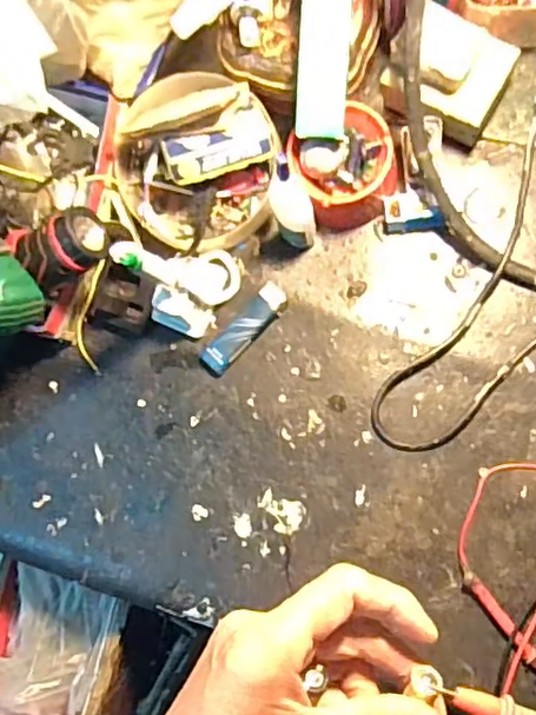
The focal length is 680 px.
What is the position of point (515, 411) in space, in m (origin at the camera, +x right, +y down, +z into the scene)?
(0.191, 0.042, 0.515)

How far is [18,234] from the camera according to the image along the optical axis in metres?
0.52

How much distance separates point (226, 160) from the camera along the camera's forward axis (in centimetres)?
51.9

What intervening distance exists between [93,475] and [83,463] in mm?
13

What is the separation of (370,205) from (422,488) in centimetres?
22.2

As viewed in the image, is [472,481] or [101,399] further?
[101,399]

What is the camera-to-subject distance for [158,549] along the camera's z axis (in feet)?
1.80

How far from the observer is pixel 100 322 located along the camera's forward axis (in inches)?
22.50

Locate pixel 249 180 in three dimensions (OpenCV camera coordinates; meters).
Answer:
(-0.015, -0.142, 0.559)

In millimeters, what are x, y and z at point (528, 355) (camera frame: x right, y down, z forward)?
(201, -1, 518)

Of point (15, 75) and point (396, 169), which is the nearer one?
point (15, 75)

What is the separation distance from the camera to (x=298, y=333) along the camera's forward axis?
0.55m

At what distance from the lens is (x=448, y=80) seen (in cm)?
49.9

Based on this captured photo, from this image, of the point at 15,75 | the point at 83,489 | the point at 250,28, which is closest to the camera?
the point at 15,75

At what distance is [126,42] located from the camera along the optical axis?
53.6cm

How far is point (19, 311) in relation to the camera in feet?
1.58

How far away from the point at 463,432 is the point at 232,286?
21.8cm

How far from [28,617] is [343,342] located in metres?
0.40

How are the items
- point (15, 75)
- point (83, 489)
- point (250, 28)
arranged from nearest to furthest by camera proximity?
point (15, 75)
point (250, 28)
point (83, 489)

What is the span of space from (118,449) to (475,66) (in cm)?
40.3

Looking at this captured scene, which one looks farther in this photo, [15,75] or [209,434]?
[209,434]

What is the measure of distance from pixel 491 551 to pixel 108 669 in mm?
358

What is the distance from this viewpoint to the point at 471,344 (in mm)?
526
